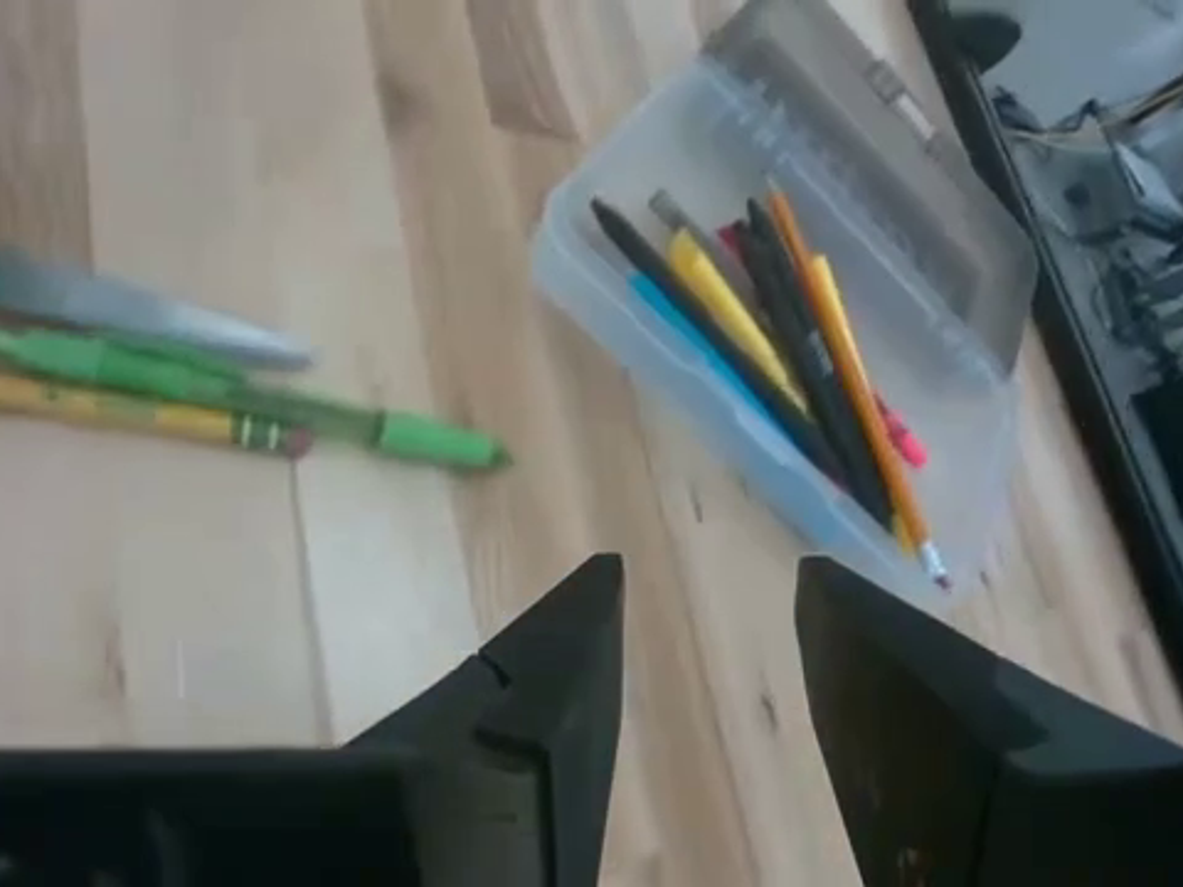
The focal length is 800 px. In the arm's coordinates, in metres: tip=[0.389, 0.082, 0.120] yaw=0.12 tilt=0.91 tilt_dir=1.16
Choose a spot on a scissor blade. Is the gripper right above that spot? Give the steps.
Scissor blade: pixel (97, 304)
Where the gripper would land: (402, 679)
Offset right in the picture ≈ -0.091 m
Offset up in the picture ≈ 0.089 m
Picture right, in the arm's axes = (cos(yaw), sin(yaw)) = (cos(0.12), sin(0.12)) = (0.993, 0.120)
Picture up, in the arm's axes = (-sin(yaw), cos(yaw)) = (-0.120, 0.993)
Move = offset right × picture right + offset up × picture up = -0.091 × (0.993, 0.120) + 0.089 × (-0.120, 0.993) = (-0.101, 0.077) m
Goal = tip + move = (0.389, 0.082) + (-0.101, 0.077) = (0.288, 0.159) m
Length of the move = √((-0.101)² + 0.077²) = 0.127 m
Lined up (within 0.02 m)? 0.127 ≥ 0.02, so no
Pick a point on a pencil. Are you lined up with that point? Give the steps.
Pencil: pixel (82, 400)
Where the gripper would land: (402, 679)
Offset right in the picture ≈ -0.087 m
Offset up in the picture ≈ 0.060 m
Picture right, in the arm's axes = (cos(yaw), sin(yaw)) = (cos(0.12), sin(0.12)) = (0.993, 0.120)
Picture up, in the arm's axes = (-sin(yaw), cos(yaw)) = (-0.120, 0.993)
Move = offset right × picture right + offset up × picture up = -0.087 × (0.993, 0.120) + 0.060 × (-0.120, 0.993) = (-0.094, 0.049) m
Goal = tip + move = (0.389, 0.082) + (-0.094, 0.049) = (0.295, 0.131) m
Length of the move = √((-0.094)² + 0.049²) = 0.106 m
Lined up (within 0.02 m)? 0.106 ≥ 0.02, so no
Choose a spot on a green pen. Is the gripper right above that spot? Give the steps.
Green pen: pixel (220, 380)
Where the gripper would land: (402, 679)
Offset right in the picture ≈ -0.059 m
Offset up in the picture ≈ 0.073 m
Picture right, in the arm's axes = (cos(yaw), sin(yaw)) = (cos(0.12), sin(0.12)) = (0.993, 0.120)
Picture up, in the arm's axes = (-sin(yaw), cos(yaw)) = (-0.120, 0.993)
Move = offset right × picture right + offset up × picture up = -0.059 × (0.993, 0.120) + 0.073 × (-0.120, 0.993) = (-0.067, 0.065) m
Goal = tip + move = (0.389, 0.082) + (-0.067, 0.065) = (0.322, 0.147) m
Length of the move = √((-0.067)² + 0.065²) = 0.093 m
Lined up (within 0.02 m)? 0.093 ≥ 0.02, so no
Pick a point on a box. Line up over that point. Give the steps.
Box: pixel (765, 358)
Where the gripper would land: (402, 679)
Offset right in the picture ≈ 0.130 m
Offset up in the picture ≈ 0.130 m
Picture right, in the arm's axes = (cos(yaw), sin(yaw)) = (cos(0.12), sin(0.12)) = (0.993, 0.120)
Picture up, in the arm's axes = (-sin(yaw), cos(yaw)) = (-0.120, 0.993)
Move = offset right × picture right + offset up × picture up = 0.130 × (0.993, 0.120) + 0.130 × (-0.120, 0.993) = (0.113, 0.145) m
Goal = tip + move = (0.389, 0.082) + (0.113, 0.145) = (0.502, 0.227) m
Length of the move = √(0.113² + 0.145²) = 0.184 m
Already lined up (within 0.02 m)? 0.184 ≥ 0.02, so no
